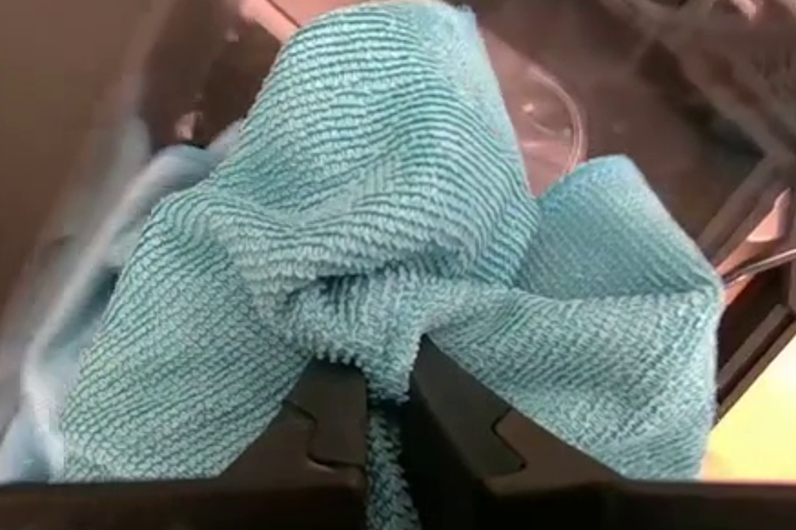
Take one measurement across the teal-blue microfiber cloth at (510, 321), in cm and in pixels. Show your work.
Physical span ~ 10.0 cm
Endpoints: (153, 211), (712, 383)
Span in the image = sqrt((712 - 153)**2 + (383 - 211)**2) = 585 px
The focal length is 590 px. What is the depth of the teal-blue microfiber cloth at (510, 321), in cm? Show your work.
Distance from the camera = focal length * physical span / span in the image = 590 * 10.0 / 585 = 10.1 cm
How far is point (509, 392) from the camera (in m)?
0.10
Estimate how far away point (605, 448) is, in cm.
9.4
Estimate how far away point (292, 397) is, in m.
0.08
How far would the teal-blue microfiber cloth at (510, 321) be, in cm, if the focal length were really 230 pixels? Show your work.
Distance from the camera = focal length * physical span / span in the image = 230 * 10.0 / 585 = 3.9 cm
